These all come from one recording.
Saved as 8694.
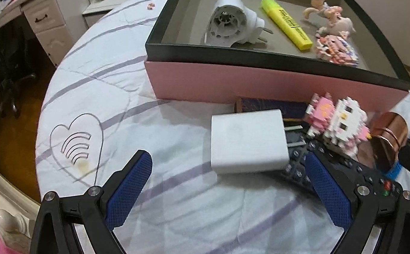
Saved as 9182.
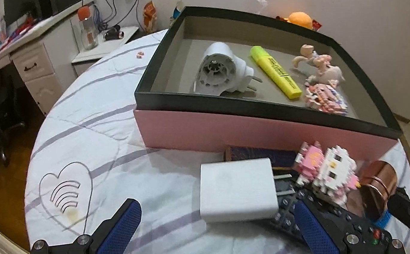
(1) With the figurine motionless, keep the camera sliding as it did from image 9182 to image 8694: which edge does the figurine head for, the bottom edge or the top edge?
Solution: the top edge
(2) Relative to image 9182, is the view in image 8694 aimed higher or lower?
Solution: lower
